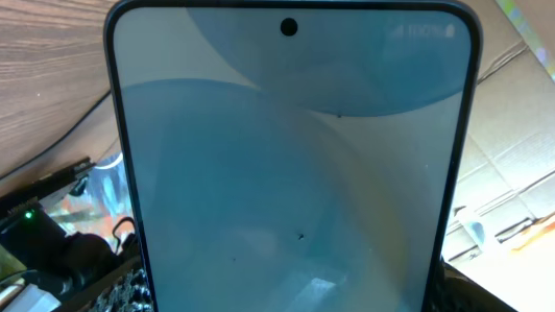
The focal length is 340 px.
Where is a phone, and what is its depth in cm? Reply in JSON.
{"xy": [292, 97], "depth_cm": 6.7}
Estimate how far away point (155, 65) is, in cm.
6.6
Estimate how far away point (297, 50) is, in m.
0.064
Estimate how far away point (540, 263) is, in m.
0.934
